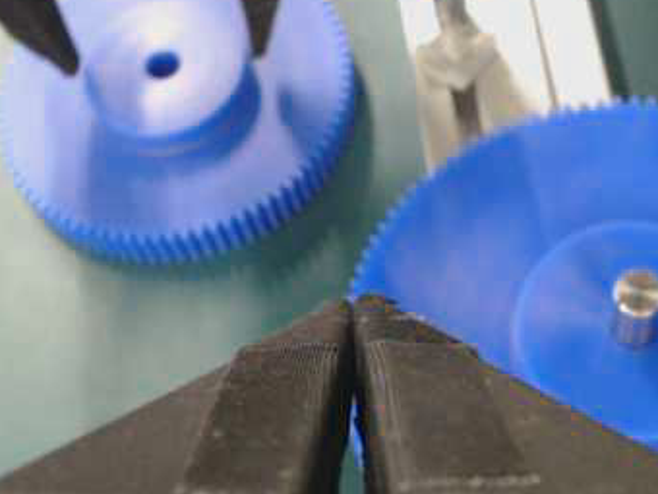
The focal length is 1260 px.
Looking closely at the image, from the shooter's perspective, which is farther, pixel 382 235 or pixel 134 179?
pixel 134 179

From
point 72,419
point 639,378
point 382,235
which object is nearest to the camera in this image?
point 639,378

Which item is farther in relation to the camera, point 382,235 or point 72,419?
point 72,419

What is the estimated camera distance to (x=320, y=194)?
16.01 inches

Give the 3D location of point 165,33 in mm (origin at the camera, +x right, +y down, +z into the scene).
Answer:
(-54, -71, 424)

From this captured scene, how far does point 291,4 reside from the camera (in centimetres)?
42.2

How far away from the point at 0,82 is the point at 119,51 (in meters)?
0.055

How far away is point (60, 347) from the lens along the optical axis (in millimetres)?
394

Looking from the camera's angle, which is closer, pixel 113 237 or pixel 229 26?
pixel 113 237

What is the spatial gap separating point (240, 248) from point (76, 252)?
54 millimetres

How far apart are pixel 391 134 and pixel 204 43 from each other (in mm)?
69

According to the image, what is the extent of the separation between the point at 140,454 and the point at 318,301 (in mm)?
293

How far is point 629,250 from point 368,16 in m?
0.161

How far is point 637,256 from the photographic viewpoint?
0.312 m

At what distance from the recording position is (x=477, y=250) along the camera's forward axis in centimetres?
32.9

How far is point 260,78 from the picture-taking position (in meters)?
0.413

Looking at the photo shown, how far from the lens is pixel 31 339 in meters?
0.396

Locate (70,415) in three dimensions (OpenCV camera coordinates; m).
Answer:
(-0.078, 0.051, 0.382)

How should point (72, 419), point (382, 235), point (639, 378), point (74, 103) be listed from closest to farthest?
point (639, 378), point (382, 235), point (72, 419), point (74, 103)

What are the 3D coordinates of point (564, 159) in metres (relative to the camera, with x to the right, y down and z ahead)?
(0.063, -0.024, 0.338)

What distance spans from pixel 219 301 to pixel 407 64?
0.104 m

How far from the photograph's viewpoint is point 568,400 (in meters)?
0.298

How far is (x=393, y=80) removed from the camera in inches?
16.69
